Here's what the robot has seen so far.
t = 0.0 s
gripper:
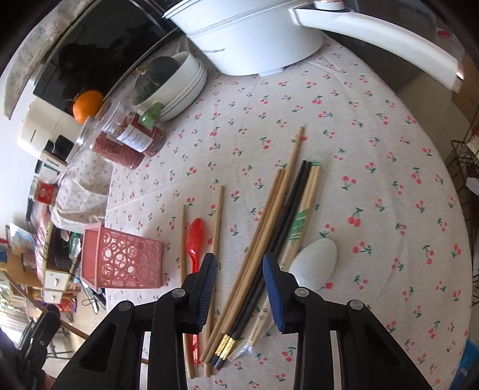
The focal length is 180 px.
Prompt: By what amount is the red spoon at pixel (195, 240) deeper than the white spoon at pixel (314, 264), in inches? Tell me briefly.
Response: Depth difference is 2.7 inches.

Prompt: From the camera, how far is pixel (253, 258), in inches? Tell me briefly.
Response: Around 6.9 inches.

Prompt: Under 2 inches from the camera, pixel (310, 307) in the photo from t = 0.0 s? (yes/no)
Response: no

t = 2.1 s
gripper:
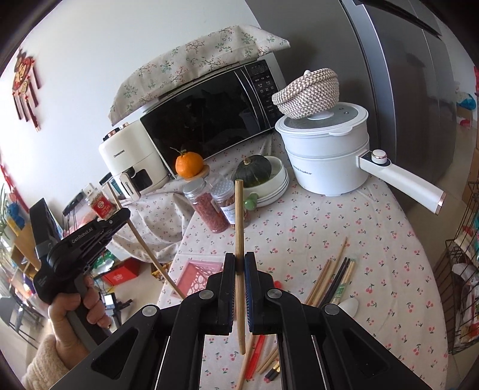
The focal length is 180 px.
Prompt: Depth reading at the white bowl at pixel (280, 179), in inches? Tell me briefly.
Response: Approximately 17.8 inches.

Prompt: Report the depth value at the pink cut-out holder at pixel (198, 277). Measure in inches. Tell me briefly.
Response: The pink cut-out holder at pixel (198, 277) sits about 12.8 inches away.

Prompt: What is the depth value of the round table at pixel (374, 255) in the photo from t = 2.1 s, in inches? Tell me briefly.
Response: Estimated at 10.5 inches.

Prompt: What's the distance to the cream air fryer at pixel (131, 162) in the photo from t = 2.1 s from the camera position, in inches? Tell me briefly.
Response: Looks like 22.9 inches.

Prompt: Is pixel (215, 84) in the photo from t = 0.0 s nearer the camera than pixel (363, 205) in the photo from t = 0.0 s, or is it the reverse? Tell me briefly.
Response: The closer one is pixel (363, 205) in the photo from t = 0.0 s.

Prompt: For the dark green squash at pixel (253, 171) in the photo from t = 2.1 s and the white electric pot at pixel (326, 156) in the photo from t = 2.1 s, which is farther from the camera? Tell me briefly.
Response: Farther: the dark green squash

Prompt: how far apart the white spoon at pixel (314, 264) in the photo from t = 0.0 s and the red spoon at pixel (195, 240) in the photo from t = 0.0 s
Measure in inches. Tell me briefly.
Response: approx 5.3 inches

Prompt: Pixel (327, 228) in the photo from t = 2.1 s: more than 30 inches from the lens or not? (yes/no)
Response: no

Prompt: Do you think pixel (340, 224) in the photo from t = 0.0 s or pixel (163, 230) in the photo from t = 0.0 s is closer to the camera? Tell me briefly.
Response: Pixel (340, 224) in the photo from t = 0.0 s is nearer the lens.

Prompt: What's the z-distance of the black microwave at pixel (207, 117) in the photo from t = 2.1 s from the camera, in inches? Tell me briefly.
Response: Somewhere near 20.5 inches.

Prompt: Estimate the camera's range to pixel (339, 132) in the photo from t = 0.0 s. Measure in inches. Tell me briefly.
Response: It's 6.6 inches away.

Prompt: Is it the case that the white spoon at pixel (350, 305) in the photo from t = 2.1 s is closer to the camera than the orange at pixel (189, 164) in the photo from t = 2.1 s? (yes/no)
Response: yes

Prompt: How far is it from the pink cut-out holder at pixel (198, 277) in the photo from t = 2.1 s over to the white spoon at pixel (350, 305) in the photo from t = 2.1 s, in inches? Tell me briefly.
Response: About 10.7 inches, straight-line.

